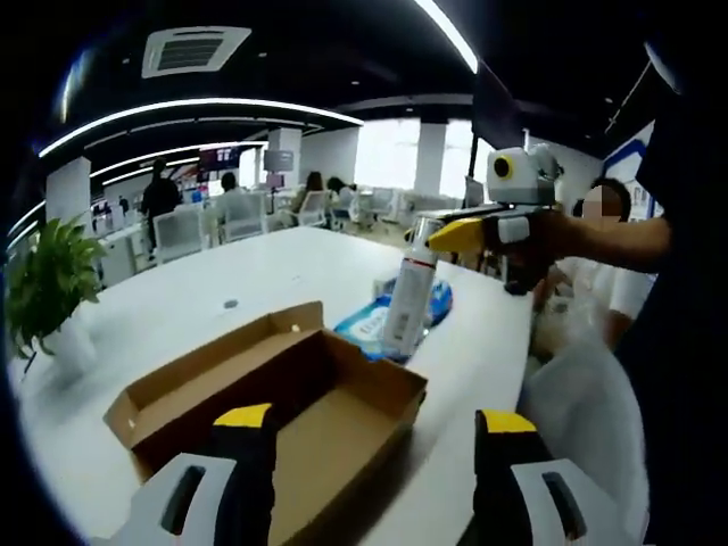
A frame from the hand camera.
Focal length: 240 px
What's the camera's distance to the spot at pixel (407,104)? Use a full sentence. The depth of the spot at pixel (407,104) is 3.21 metres.
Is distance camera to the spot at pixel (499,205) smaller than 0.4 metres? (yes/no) yes
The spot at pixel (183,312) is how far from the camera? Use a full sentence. The spot at pixel (183,312) is at a depth of 0.44 metres.
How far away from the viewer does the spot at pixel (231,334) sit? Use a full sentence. Seen from the camera, the spot at pixel (231,334) lies at a depth of 0.35 metres.
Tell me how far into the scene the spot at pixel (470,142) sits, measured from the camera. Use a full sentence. From where the picture was taken, the spot at pixel (470,142) is about 3.53 metres away.
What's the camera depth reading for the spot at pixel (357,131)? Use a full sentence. The scene depth at the spot at pixel (357,131) is 4.52 metres.
